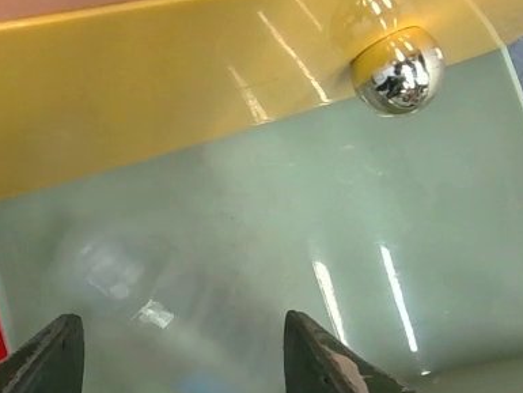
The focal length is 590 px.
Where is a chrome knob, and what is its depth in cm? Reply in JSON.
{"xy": [398, 68], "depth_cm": 14.4}
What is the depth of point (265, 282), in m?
0.259
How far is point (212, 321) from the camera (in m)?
0.246
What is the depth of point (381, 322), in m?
0.274
